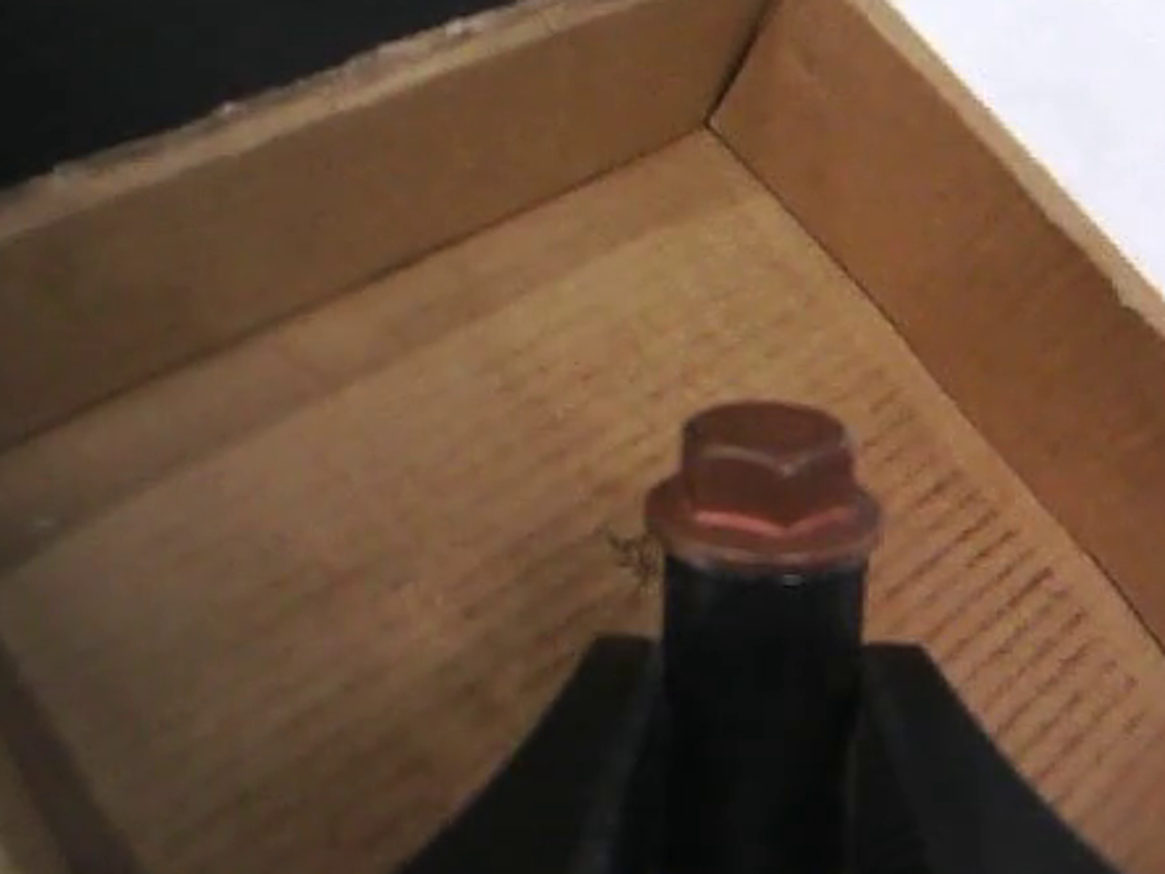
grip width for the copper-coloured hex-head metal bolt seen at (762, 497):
2 centimetres
